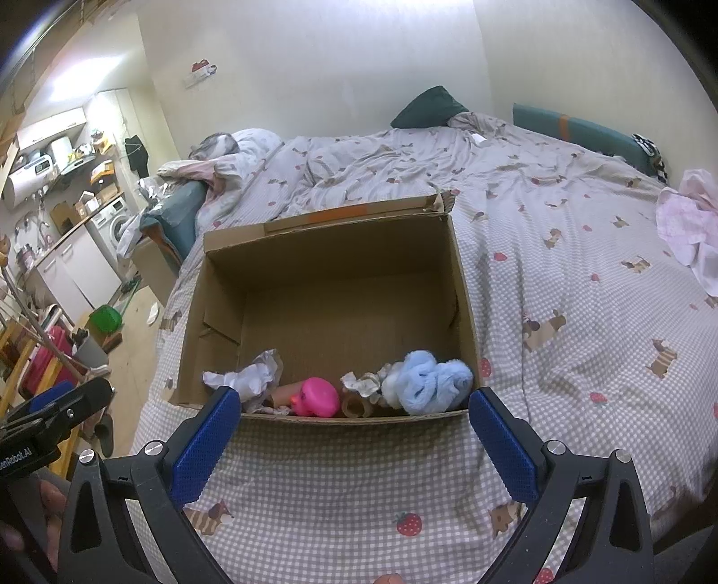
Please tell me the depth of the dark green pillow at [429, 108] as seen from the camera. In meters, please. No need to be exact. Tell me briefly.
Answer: Looks like 1.16 m.
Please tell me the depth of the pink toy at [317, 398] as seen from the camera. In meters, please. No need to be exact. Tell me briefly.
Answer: Looks like 0.26 m.
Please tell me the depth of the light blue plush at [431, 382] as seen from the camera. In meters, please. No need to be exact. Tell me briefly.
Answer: Looks like 0.21 m.
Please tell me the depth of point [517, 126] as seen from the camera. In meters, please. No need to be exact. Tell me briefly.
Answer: Looks like 1.05 m.
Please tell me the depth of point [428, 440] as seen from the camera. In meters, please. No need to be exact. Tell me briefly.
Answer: Looks like 0.23 m.
